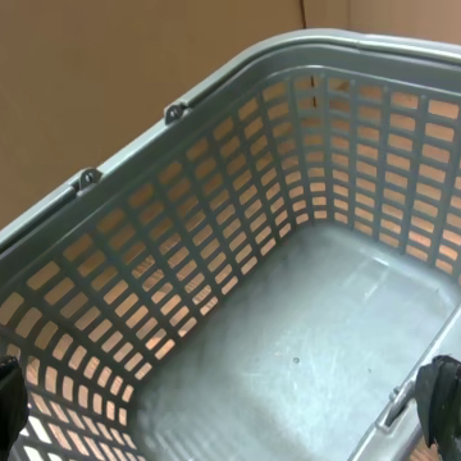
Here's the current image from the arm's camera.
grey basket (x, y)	(331, 295)
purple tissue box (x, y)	not visible
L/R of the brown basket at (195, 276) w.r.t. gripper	not in frame
